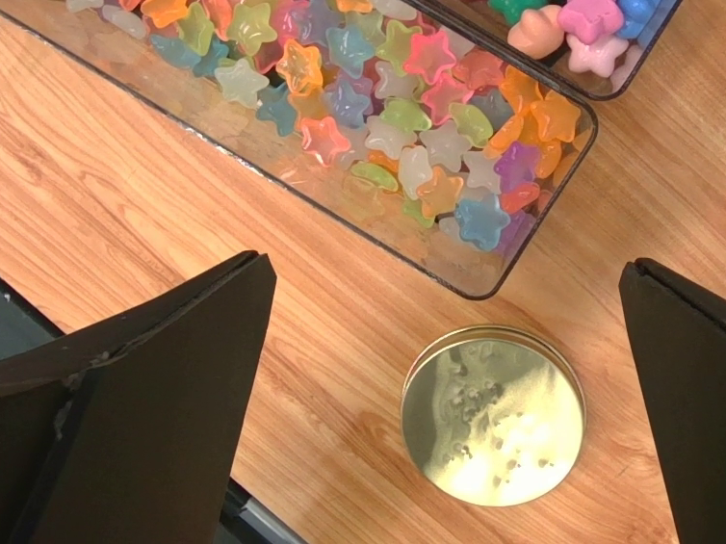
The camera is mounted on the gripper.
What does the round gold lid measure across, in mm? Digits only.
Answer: 82
